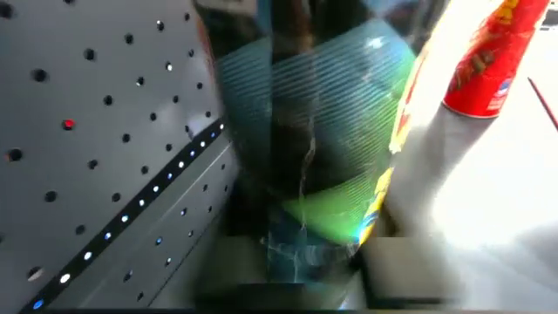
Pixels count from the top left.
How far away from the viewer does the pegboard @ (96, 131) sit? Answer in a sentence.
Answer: Its depth is about 5.7 in.
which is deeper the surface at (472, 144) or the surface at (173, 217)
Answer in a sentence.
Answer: The surface at (472, 144) is the more distant one.
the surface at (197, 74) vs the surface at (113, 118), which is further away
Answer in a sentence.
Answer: The surface at (197, 74) is further away.
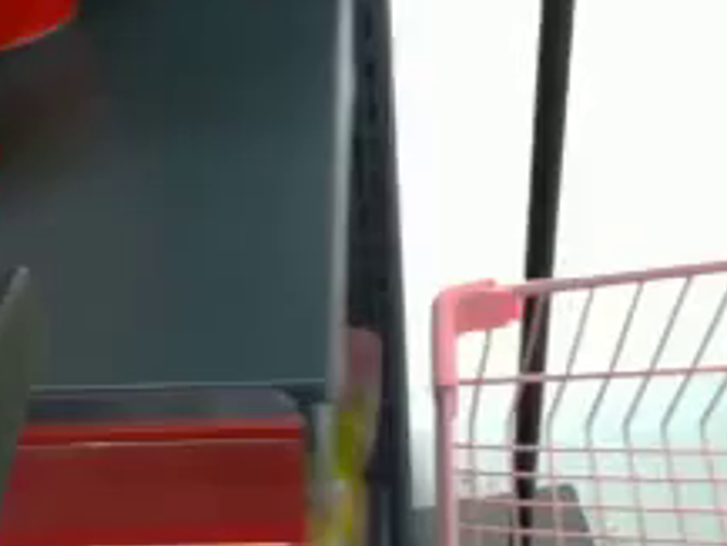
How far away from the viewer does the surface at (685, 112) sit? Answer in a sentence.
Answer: Its depth is about 76.9 in.
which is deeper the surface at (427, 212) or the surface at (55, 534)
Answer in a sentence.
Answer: The surface at (427, 212) is the more distant one.
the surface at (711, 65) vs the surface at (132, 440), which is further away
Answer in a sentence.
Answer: The surface at (711, 65) is further away.
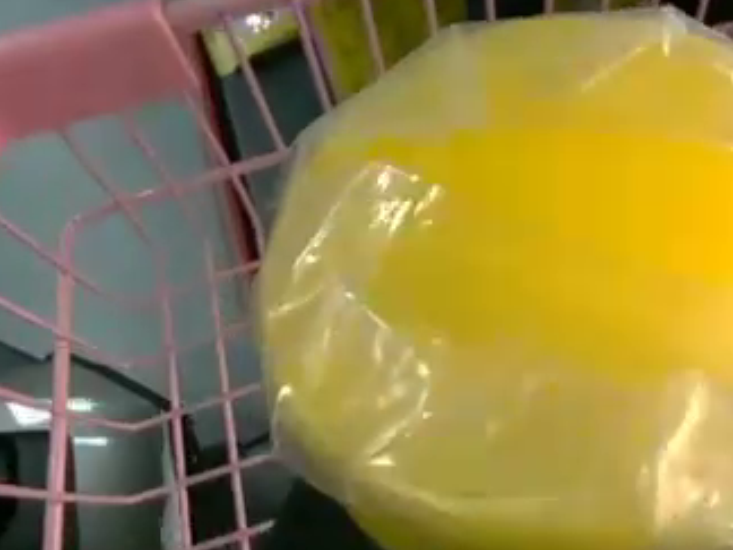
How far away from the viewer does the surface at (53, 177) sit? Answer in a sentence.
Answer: Its depth is about 47.4 in.
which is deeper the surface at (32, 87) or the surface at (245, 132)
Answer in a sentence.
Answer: The surface at (245, 132) is the more distant one.
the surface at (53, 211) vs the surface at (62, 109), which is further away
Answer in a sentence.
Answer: The surface at (53, 211) is further away.
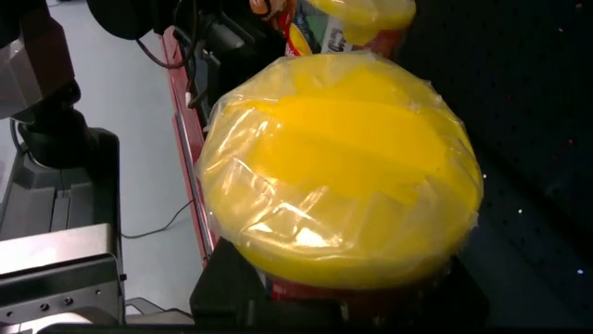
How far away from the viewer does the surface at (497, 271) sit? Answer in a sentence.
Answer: Its depth is about 12.2 in.
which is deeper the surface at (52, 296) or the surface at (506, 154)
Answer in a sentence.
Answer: The surface at (52, 296) is the more distant one.
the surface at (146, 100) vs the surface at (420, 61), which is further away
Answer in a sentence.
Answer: The surface at (146, 100) is further away.
